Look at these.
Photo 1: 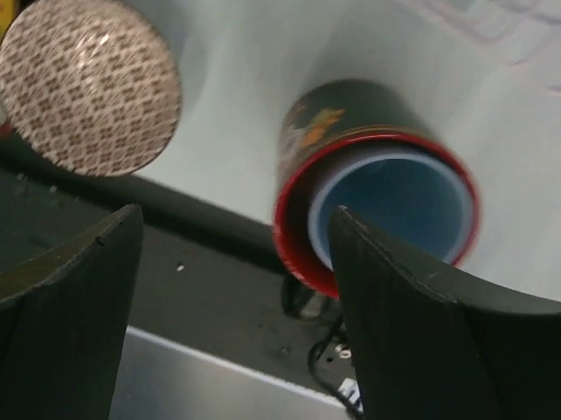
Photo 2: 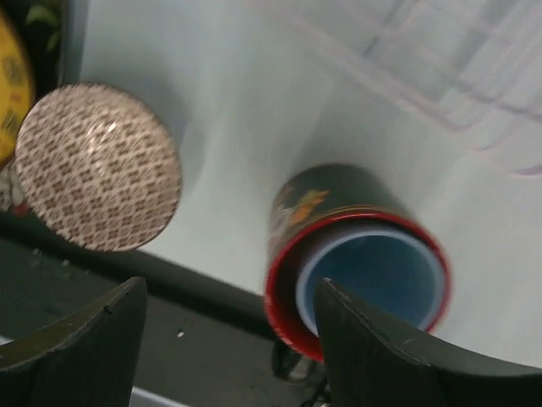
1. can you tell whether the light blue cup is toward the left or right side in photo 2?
Right.
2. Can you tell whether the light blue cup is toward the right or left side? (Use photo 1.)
Right.
